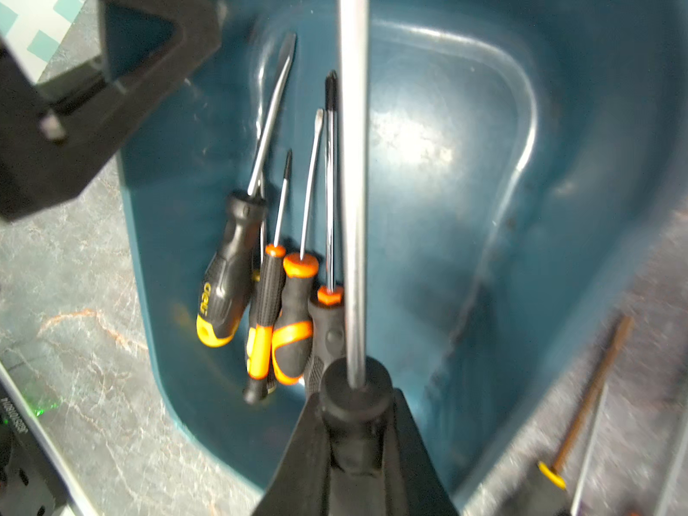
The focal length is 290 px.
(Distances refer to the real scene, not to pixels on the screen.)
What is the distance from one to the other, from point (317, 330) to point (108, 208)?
0.277 metres

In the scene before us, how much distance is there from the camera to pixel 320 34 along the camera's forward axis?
0.129m

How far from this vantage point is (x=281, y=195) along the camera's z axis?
165 millimetres

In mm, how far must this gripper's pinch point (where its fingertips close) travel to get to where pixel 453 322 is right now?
77

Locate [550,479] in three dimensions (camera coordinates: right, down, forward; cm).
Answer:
(11.4, 11.4, 15.9)

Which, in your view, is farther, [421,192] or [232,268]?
[232,268]

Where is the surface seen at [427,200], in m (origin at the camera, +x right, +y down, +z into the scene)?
(0.041, -0.027, 0.140)

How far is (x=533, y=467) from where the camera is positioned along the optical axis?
17.1cm

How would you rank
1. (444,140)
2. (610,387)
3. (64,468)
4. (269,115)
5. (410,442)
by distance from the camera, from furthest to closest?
(64,468) > (610,387) > (269,115) > (444,140) > (410,442)

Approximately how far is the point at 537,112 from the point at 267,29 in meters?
0.123

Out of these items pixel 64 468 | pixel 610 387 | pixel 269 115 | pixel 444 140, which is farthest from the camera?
pixel 64 468

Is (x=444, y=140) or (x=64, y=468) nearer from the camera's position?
(x=444, y=140)

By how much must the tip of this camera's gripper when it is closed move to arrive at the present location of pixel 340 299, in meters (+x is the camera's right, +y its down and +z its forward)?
(-0.010, -0.027, 0.067)

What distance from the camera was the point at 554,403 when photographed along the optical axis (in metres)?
0.175

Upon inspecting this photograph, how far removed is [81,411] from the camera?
277 mm

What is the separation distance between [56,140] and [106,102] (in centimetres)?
1.9

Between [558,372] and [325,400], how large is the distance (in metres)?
0.062

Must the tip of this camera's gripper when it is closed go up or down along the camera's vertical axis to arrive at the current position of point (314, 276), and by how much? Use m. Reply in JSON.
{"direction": "up", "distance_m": 0.039}

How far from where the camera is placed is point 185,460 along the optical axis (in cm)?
24.1

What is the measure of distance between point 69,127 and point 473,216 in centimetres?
15.1

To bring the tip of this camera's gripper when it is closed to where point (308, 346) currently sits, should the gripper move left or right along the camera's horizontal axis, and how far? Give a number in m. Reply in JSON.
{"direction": "left", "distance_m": 0.029}

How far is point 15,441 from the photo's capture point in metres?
0.283

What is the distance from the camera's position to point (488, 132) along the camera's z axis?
0.121 meters

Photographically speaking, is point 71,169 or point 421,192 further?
point 421,192

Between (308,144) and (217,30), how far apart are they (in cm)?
5.8

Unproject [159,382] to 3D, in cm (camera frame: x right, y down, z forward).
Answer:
(-10.3, 6.4, 16.6)

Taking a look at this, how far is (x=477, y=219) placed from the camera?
0.133 meters
